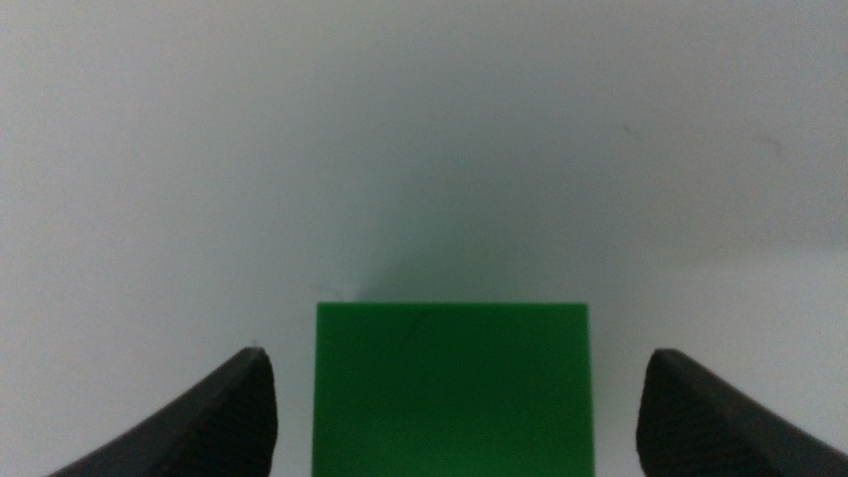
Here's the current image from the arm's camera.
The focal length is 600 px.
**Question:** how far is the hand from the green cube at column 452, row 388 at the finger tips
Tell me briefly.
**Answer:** Straight-line range from the fingertips to the green cube at column 452, row 388: 0.3 in.

